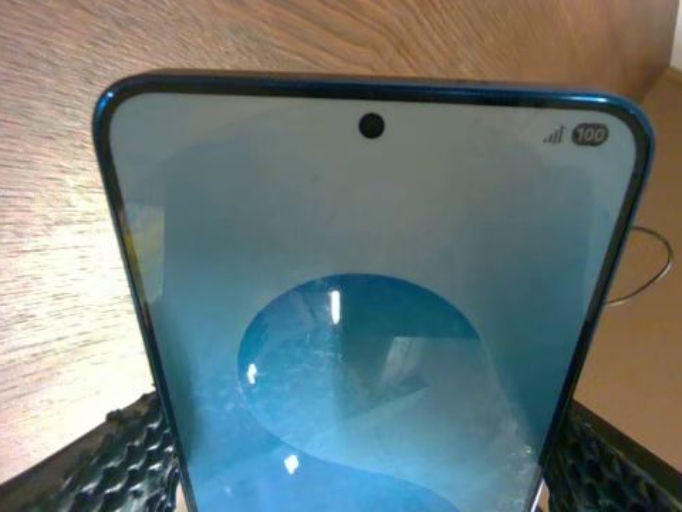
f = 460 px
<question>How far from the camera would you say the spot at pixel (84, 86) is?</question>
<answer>13.6 centimeters.</answer>
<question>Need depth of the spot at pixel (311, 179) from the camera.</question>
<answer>6.6 centimeters.</answer>
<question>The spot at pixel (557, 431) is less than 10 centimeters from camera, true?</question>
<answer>Yes.</answer>
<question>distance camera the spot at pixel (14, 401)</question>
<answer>19.2 centimeters.</answer>
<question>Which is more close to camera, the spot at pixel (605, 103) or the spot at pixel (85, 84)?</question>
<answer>The spot at pixel (605, 103).</answer>
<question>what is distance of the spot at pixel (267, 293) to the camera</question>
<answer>7.5 centimeters.</answer>
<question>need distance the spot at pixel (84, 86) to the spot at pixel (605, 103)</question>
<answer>13.6 centimeters.</answer>
